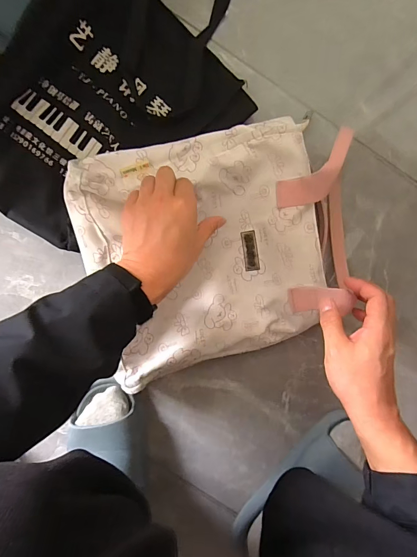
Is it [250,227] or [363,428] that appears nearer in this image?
[363,428]

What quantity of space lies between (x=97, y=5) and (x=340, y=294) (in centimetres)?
50.1

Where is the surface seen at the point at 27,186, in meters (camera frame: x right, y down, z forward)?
(-0.264, -0.134, 0.498)

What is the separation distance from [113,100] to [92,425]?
1.573 ft

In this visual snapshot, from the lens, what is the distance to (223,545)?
556mm

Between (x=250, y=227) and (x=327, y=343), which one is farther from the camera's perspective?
(x=250, y=227)

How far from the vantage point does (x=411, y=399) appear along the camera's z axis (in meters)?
0.543

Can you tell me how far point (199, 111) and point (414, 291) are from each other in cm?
43.4

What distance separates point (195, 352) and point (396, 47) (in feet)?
1.717

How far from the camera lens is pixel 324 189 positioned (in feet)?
1.400

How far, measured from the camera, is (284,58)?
0.511 m

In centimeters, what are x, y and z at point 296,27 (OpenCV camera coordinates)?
(13.0, -36.8, 50.1)

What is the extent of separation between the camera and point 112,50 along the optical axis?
49.4cm

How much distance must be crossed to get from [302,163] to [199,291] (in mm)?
225

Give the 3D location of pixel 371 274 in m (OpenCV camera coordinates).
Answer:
(0.254, -0.007, 0.531)

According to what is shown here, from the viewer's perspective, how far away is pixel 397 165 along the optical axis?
52.2 cm

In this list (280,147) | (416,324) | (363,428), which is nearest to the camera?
(363,428)

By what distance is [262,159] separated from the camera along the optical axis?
0.470m

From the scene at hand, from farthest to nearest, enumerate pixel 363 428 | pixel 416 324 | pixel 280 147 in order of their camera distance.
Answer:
1. pixel 416 324
2. pixel 280 147
3. pixel 363 428

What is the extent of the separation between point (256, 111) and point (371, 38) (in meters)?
0.191

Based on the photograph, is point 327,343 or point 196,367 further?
point 196,367

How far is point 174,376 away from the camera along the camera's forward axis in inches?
21.59

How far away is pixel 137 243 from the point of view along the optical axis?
0.377m
